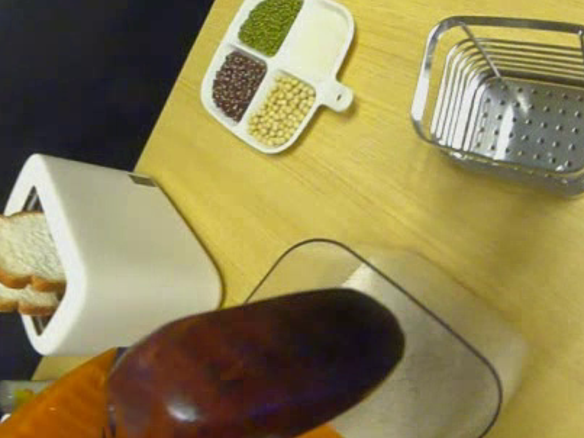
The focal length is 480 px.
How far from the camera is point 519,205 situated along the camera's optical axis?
0.899ft

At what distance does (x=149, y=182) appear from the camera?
498mm

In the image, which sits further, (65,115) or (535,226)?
(65,115)

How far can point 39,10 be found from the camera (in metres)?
0.453

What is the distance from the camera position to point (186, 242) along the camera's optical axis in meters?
0.429

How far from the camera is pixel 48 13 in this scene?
46.3 centimetres

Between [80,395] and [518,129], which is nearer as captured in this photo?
[80,395]

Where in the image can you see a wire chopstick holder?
[513, 100]

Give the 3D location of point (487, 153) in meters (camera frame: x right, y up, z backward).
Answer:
(0.132, 0.042, -0.284)

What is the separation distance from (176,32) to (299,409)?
635 mm

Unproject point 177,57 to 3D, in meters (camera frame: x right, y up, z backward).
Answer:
(-0.160, 0.267, -0.621)

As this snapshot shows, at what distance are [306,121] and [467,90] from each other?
5.70 inches

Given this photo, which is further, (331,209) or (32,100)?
(32,100)

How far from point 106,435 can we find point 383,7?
375 millimetres

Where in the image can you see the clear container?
(428, 341)

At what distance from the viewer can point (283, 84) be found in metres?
0.398

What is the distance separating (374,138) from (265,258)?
15.2cm

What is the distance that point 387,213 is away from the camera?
13.35 inches

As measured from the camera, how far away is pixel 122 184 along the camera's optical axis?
0.452 m
